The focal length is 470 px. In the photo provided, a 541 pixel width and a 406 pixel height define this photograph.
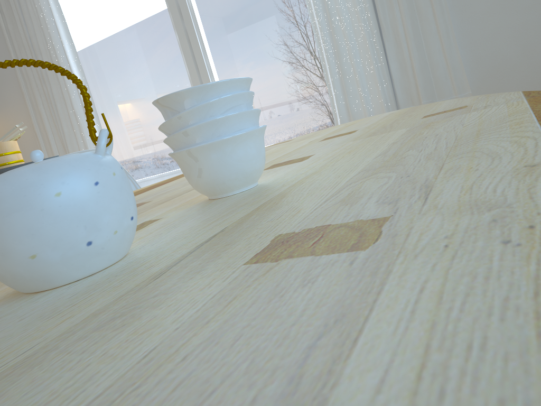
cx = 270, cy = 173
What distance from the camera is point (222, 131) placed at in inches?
24.9

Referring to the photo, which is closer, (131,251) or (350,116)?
(131,251)

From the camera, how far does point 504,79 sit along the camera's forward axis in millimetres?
2471

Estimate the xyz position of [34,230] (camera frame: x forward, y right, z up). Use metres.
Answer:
(0.38, -0.19, -0.05)

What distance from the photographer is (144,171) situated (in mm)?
3811

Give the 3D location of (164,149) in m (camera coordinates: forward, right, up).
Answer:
(3.67, -0.84, 0.19)

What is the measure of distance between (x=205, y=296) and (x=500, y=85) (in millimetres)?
2598

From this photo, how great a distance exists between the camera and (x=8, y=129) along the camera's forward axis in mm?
4278

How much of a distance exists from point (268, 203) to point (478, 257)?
32 centimetres

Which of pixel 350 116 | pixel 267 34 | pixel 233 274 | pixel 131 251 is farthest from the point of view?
pixel 267 34

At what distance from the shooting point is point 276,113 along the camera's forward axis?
10.5 ft

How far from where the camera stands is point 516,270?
0.20 metres

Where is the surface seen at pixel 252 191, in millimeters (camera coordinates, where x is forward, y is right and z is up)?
(648, -25, -25)

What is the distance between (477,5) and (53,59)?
3.08m

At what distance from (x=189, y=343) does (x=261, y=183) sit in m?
0.49

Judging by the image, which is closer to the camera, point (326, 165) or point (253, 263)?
point (253, 263)

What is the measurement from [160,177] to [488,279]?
3.67m

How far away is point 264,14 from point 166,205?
2528 mm

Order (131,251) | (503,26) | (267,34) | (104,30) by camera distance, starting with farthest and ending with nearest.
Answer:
(104,30) > (267,34) > (503,26) > (131,251)

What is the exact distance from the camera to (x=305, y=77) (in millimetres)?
3037

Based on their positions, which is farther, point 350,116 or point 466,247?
point 350,116

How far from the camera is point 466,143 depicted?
532 mm

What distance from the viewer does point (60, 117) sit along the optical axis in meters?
3.78
